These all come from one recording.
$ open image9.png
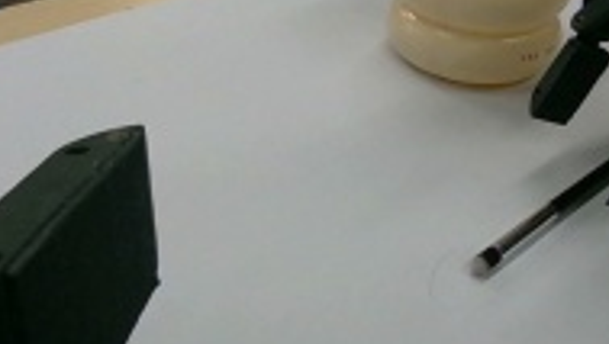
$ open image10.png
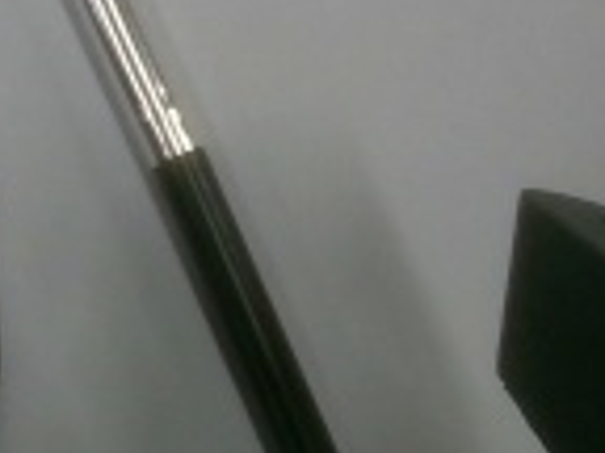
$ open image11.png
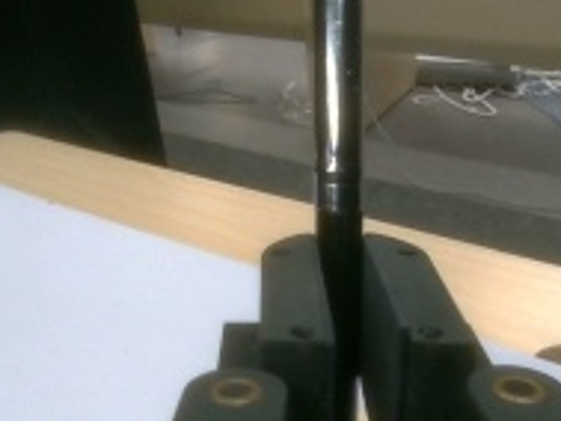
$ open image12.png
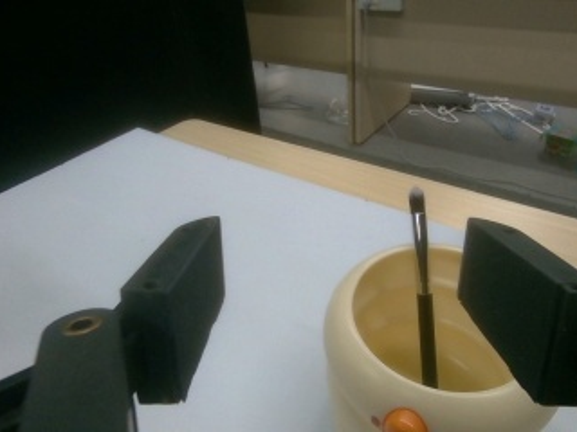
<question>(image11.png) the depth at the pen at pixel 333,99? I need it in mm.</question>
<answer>86</answer>
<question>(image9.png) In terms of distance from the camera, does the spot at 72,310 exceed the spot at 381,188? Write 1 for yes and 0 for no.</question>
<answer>0</answer>
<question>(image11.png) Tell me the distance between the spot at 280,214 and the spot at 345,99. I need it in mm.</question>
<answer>357</answer>
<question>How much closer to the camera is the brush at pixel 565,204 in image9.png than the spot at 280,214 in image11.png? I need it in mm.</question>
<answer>146</answer>
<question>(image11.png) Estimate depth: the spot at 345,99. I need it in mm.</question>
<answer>86</answer>
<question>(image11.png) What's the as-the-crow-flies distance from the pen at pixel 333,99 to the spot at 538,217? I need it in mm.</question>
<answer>1577</answer>
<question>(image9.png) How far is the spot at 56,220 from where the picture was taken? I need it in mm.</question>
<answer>76</answer>
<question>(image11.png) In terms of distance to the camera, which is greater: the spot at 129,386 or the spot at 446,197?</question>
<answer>spot at 446,197</answer>
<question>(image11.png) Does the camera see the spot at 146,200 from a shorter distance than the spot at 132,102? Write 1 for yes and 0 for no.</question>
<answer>1</answer>
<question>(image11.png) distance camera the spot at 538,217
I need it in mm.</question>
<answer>1540</answer>
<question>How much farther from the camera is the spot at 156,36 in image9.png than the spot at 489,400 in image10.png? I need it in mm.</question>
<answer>293</answer>
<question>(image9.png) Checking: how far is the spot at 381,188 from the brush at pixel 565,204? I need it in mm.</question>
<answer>80</answer>
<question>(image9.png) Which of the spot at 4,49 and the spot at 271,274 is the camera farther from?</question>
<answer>spot at 4,49</answer>
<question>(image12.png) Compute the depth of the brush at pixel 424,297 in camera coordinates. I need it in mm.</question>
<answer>184</answer>
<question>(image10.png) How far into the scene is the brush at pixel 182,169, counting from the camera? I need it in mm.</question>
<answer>123</answer>
